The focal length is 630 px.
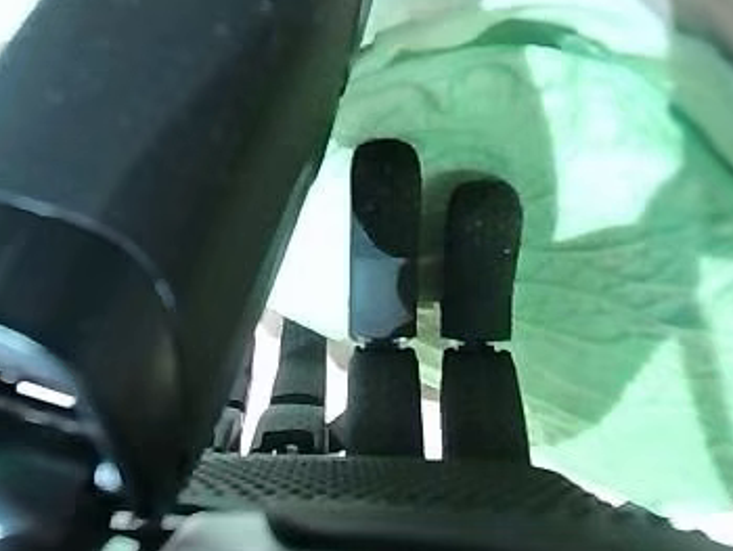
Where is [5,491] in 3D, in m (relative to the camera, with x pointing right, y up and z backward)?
(-0.031, -0.018, -0.052)

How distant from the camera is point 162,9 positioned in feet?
0.207

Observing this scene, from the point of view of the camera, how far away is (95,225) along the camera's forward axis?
5.2cm

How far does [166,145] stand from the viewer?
5.7cm

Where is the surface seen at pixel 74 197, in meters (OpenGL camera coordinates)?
(-0.025, 0.007, -0.053)

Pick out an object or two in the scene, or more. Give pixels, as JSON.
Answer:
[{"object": "green leaf", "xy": [650, 279]}]

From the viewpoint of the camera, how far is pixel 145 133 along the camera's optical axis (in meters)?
0.057

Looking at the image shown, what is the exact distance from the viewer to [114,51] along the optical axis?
60 mm

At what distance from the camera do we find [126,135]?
0.184 ft

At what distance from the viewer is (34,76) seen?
5.7 cm

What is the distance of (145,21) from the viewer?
0.062m
